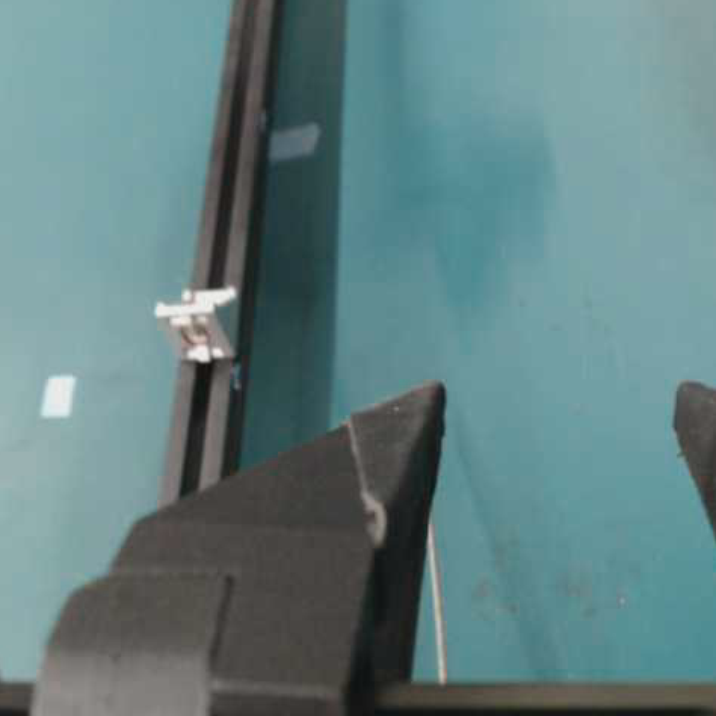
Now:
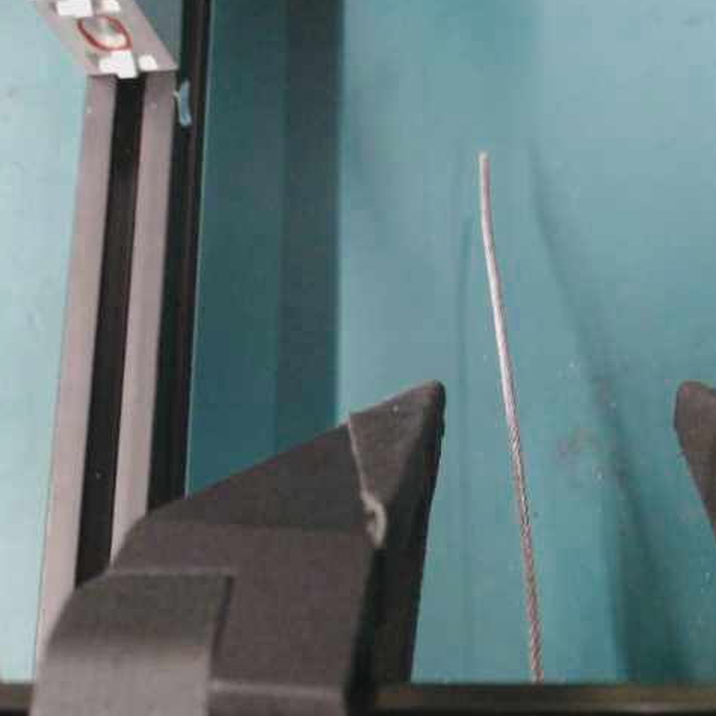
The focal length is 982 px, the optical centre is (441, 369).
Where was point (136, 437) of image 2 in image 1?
hidden
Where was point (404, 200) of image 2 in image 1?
hidden
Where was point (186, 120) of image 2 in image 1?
[237, 386]
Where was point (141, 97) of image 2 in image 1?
[211, 374]
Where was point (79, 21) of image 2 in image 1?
[181, 327]
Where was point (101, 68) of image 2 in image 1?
[189, 356]
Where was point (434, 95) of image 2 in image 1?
[393, 376]
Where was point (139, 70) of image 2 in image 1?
[211, 357]
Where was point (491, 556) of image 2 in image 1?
[426, 665]
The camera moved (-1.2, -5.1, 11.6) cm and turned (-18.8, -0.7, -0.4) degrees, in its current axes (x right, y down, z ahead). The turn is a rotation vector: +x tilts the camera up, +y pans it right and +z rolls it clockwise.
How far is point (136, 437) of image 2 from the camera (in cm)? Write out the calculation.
In image 1: hidden, so can't triangulate
Estimated depth ≈ 18.6 cm
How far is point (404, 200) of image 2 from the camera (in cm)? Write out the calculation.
In image 1: hidden, so can't triangulate
Estimated depth ≈ 23.5 cm
